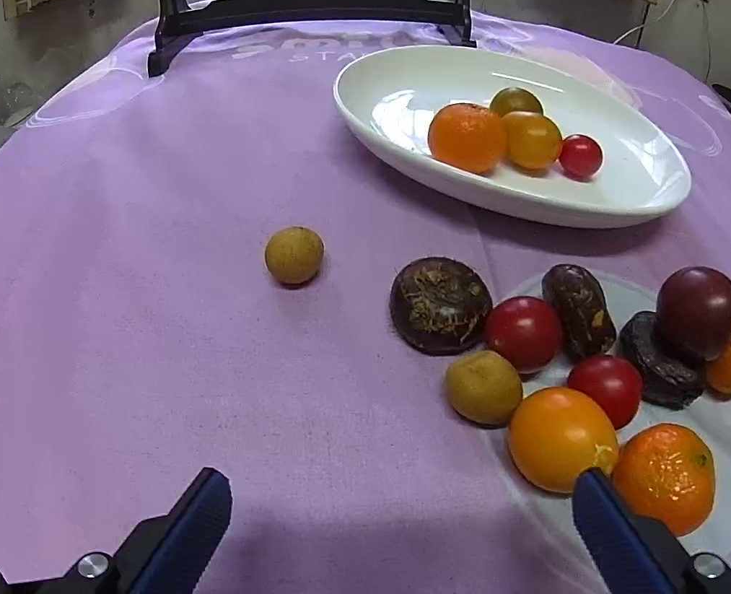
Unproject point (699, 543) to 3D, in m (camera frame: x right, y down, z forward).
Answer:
(0.131, 0.093, 0.116)

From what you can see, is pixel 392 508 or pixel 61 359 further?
pixel 61 359

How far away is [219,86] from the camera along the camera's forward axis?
34.9 centimetres

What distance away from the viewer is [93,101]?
346mm

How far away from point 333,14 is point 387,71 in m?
0.205

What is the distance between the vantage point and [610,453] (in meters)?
0.118

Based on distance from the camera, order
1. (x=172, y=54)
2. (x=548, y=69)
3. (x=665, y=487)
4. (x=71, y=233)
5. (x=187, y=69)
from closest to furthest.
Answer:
(x=665, y=487) < (x=71, y=233) < (x=548, y=69) < (x=187, y=69) < (x=172, y=54)

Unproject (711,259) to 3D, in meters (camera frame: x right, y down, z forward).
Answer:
(0.233, -0.034, 0.234)

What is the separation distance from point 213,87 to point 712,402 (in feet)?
1.395

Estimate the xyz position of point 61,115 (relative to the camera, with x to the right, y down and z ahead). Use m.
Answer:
(-0.292, -0.183, 0.327)

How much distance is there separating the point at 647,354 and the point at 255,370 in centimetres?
16.1

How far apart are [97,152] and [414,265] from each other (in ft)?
0.867

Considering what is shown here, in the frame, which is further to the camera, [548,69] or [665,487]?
[548,69]

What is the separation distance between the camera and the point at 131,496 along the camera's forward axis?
0.432ft

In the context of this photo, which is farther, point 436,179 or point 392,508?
point 436,179

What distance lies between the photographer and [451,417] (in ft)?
0.516

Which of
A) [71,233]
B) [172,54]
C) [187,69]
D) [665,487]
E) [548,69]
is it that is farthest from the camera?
[172,54]

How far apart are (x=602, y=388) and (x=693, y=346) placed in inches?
1.80

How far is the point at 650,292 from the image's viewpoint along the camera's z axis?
20.7 centimetres

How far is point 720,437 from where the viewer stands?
147 mm

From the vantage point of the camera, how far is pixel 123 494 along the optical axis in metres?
0.132

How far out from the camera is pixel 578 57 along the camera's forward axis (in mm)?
455

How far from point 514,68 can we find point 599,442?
14.04 inches
